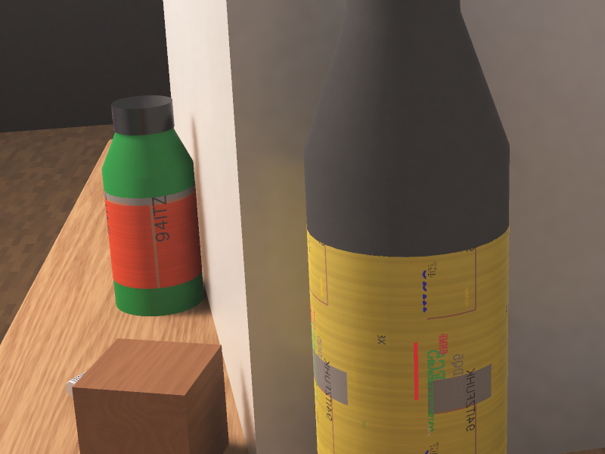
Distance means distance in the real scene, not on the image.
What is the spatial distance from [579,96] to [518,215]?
46 millimetres

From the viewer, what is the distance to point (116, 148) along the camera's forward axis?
0.570 metres

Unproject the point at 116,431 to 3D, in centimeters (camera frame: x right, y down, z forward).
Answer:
(-6.7, 7.3, 42.0)

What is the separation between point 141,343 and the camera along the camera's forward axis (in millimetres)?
452

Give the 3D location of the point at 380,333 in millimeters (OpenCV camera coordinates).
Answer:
(22, 30, 330)

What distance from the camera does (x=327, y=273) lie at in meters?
0.336

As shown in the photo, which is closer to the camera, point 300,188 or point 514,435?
point 300,188

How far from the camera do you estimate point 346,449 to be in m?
0.350

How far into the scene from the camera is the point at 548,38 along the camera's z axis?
39.0 cm

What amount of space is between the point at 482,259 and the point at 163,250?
0.275 metres

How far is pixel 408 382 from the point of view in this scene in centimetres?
33.3

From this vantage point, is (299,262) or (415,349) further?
(299,262)

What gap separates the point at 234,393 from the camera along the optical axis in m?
0.492

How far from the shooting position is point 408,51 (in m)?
0.314

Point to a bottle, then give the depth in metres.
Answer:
[151,210], 0.569 metres

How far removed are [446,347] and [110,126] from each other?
12.146 feet

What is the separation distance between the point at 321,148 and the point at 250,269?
0.082 metres

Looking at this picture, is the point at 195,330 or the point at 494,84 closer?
the point at 494,84
